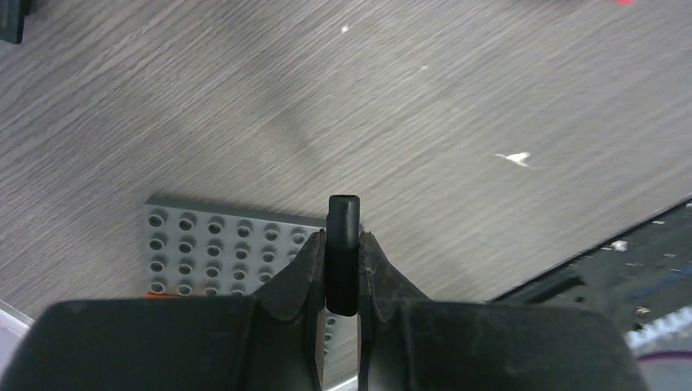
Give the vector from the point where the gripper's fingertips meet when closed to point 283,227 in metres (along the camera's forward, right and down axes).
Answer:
(0.061, -0.035, 0.000)

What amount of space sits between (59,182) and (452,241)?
0.238 m

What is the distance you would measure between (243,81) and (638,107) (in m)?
0.227

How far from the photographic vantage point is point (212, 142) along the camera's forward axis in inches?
7.51

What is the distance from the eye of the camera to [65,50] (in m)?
0.164

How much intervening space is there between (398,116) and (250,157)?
86 mm

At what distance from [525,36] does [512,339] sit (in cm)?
19.5

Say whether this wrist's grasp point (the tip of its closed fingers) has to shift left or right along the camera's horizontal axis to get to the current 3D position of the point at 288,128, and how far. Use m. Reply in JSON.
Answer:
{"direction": "left", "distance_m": 0.029}

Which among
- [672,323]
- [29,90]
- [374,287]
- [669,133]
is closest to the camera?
[374,287]

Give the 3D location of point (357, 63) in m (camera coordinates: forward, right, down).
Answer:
(0.179, 0.006, -0.069)

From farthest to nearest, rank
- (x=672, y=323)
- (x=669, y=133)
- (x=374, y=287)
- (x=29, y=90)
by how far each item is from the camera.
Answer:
(x=672, y=323) > (x=669, y=133) > (x=29, y=90) > (x=374, y=287)

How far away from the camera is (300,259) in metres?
0.110

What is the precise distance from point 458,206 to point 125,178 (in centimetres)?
19.8

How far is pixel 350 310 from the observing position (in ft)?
0.390

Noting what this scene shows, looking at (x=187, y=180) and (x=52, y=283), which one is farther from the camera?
(x=52, y=283)

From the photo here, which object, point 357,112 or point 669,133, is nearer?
point 357,112

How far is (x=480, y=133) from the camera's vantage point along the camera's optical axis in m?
0.204

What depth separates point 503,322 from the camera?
0.033 metres

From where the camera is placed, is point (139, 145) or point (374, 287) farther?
point (139, 145)

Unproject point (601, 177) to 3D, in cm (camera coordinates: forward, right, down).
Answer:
(22.6, 16.5, -1.3)

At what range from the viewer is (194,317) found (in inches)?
1.30

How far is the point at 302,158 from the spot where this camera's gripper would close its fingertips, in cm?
6.8

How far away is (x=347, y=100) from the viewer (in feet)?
0.616

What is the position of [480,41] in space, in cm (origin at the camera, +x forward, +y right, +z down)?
(18.0, 6.9, -8.1)

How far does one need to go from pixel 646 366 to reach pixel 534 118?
28.6cm

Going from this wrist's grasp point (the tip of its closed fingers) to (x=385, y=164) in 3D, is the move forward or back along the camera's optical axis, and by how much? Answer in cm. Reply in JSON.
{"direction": "forward", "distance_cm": 5.8}

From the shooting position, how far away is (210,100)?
0.181 meters
